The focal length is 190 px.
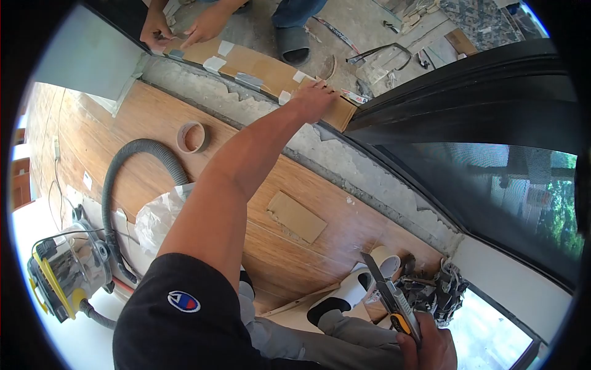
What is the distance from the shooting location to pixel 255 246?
0.515m

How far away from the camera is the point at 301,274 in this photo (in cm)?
54.7

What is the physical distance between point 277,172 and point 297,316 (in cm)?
48.6

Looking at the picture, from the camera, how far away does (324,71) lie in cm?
59.7

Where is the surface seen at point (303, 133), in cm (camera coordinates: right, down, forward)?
(0.6, -16.4, 52.2)

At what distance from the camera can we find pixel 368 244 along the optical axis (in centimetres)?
57.3

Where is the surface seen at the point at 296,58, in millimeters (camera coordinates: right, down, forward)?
(-17, -459, 543)

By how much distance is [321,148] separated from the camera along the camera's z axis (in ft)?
1.760

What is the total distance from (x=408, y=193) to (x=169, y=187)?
77.9 cm

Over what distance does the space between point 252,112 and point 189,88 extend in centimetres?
23.3

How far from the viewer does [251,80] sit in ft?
1.406

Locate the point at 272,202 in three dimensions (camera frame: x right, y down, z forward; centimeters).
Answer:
(-7.5, 3.0, 49.5)

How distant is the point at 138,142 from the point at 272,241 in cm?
48.9

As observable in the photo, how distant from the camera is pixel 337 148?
54.4 cm

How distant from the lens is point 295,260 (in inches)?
21.44

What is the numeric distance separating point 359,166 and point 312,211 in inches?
7.99

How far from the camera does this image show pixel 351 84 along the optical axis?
0.619 m
